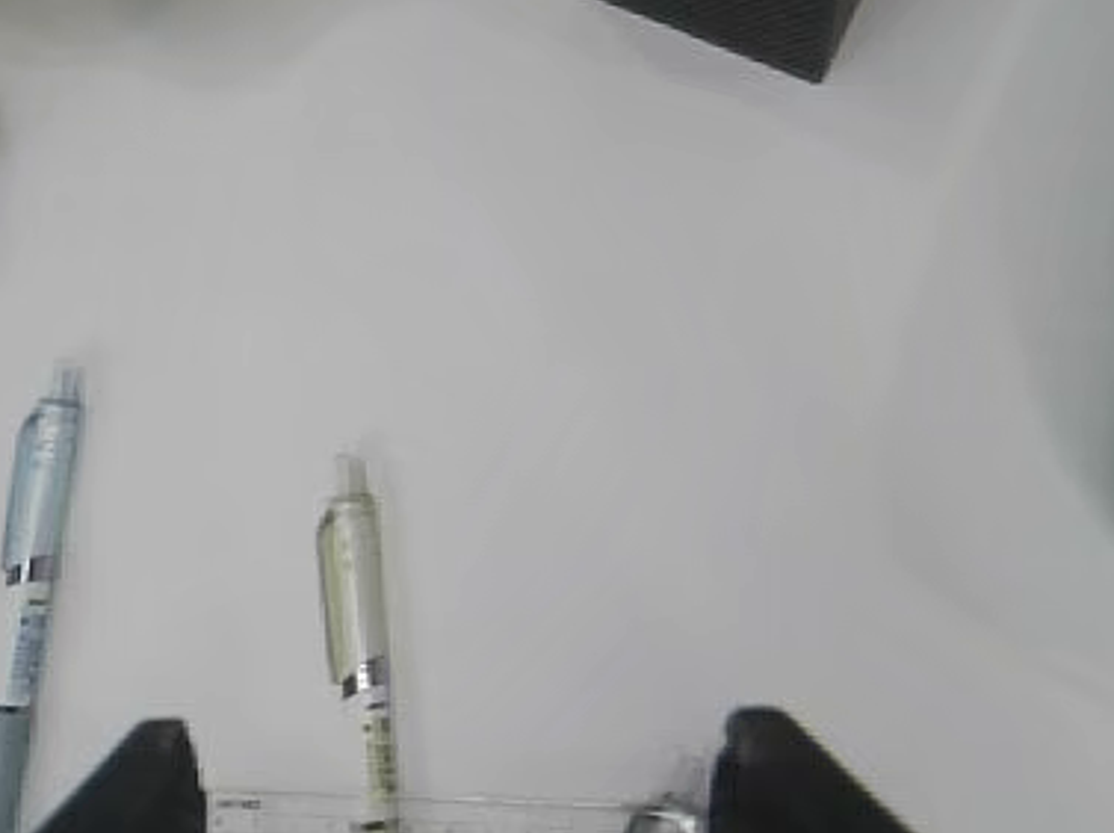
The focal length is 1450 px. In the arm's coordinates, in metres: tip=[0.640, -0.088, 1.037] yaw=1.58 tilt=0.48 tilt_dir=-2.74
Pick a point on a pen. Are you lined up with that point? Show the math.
Pen: pixel (51, 432)
Where the gripper would land: (620, 564)
Error right in the picture ≈ -0.155 m
Error up in the picture ≈ 0.035 m
Picture right, in the arm's axes = (cos(yaw), sin(yaw)) = (cos(1.58), sin(1.58)) = (-0.009, 1.000)
Picture up, in the arm's axes = (-sin(yaw), cos(yaw)) = (-1.000, -0.009)
Move = error right × picture right + error up × picture up = -0.155 × (-0.009, 1.000) + 0.035 × (-1.000, -0.009) = (-0.034, -0.155) m
Target = tip + move = (0.640, -0.088) + (-0.034, -0.155) = (0.606, -0.243) m
Length of the move = √((-0.034)² + (-0.155)²) = 0.159 m
Lined up (within 0.02 m)? 0.159 ≥ 0.02, so no
